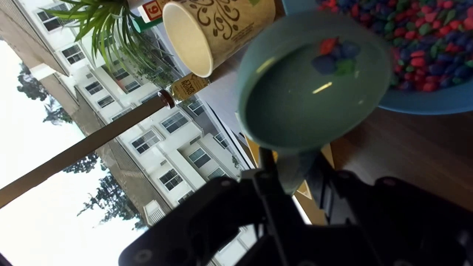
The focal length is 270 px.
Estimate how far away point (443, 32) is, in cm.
17.1
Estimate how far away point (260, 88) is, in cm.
12.2
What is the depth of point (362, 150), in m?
0.352
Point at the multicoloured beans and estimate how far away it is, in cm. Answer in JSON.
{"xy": [432, 48], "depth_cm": 17.6}
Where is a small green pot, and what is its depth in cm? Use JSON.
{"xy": [302, 106], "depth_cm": 12.8}
